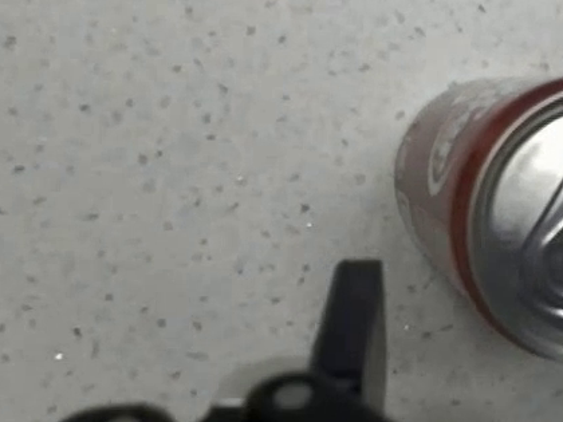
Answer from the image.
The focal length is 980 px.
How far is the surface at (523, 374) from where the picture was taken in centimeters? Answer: 29.3cm
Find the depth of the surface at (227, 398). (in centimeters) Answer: 28.5cm
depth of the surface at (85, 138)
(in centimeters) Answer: 28.3cm
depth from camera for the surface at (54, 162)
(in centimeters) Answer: 28.3cm
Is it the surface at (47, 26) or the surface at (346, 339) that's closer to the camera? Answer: the surface at (346, 339)
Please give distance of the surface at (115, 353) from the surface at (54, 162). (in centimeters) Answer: 5.6cm
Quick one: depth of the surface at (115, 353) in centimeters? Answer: 29.0cm
